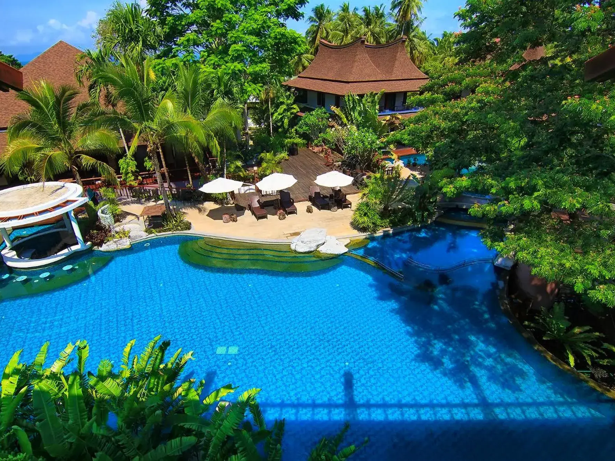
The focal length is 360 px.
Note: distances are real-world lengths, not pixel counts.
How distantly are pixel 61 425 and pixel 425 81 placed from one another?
29.7 m

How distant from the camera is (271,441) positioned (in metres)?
5.72

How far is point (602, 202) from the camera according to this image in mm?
6533

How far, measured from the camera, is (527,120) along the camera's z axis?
806 cm

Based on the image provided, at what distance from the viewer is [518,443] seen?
7.53 metres

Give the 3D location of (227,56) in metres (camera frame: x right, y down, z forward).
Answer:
(-4.30, -9.38, 19.15)

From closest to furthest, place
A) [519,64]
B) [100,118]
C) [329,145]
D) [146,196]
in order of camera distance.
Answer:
[519,64]
[100,118]
[146,196]
[329,145]

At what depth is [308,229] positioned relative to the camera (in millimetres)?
15553

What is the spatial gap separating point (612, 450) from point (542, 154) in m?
6.19

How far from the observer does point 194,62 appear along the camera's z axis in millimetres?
19719

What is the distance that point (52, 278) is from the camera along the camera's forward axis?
12.9 meters

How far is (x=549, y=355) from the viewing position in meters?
9.34

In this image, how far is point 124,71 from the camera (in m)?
13.6

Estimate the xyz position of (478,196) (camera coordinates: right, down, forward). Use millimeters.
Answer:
(8402, -1661, 17833)

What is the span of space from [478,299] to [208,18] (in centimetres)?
1921

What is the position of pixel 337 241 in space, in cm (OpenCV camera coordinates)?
(123, 46, 1461)

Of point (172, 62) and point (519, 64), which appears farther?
point (172, 62)

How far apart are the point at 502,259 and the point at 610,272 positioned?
684cm

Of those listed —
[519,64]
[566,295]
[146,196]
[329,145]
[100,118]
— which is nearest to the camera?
[519,64]

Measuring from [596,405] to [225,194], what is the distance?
1575 centimetres

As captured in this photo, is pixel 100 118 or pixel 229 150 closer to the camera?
pixel 100 118

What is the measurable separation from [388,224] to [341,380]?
821 cm

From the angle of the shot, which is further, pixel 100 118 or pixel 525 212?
pixel 100 118
